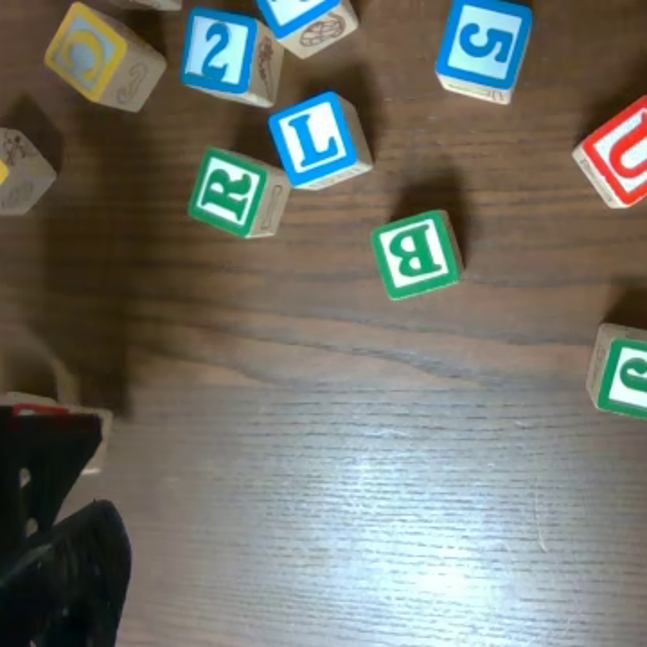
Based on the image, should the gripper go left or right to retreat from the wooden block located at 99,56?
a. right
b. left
a
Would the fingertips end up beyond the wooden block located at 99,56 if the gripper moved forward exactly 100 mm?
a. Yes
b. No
b
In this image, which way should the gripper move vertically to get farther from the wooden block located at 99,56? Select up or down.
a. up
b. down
b
